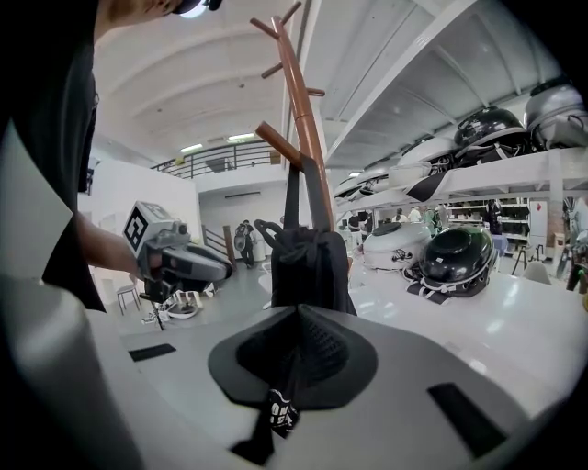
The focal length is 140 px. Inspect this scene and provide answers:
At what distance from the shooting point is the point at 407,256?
0.647m

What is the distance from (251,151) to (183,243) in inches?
195.04

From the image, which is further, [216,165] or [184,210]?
[216,165]

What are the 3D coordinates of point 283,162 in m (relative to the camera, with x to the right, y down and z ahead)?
(-0.342, -2.086, 3.617)

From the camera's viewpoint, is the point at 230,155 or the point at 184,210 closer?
the point at 184,210

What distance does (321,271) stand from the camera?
0.436 ft

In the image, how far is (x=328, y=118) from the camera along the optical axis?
1788 mm

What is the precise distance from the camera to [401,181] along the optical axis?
344 mm

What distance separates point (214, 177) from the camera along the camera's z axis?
3843 mm

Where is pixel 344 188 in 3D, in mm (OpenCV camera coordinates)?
(405, -411, 1101)

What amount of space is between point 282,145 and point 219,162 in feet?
16.303

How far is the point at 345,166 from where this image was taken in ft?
4.152

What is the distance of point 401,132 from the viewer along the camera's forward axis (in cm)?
64.5

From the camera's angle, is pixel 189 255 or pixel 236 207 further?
pixel 236 207

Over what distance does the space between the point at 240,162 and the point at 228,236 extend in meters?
2.401

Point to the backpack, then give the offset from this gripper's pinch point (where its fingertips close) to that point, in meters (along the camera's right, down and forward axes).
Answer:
[310, 262], offset (0.022, -0.029, 0.027)

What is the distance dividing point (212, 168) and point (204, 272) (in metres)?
4.994

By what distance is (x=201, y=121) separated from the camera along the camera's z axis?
3.024m
